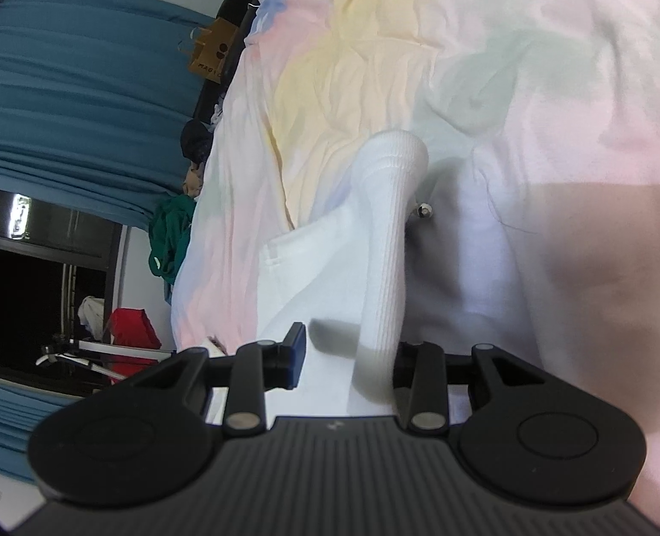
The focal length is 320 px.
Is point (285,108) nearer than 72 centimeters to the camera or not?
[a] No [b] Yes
b
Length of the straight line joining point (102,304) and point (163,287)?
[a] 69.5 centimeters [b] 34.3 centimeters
a
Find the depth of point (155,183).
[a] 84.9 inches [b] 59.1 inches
b
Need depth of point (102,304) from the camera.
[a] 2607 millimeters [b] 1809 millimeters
b
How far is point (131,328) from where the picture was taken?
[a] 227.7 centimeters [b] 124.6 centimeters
b
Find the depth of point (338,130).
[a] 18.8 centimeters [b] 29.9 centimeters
b
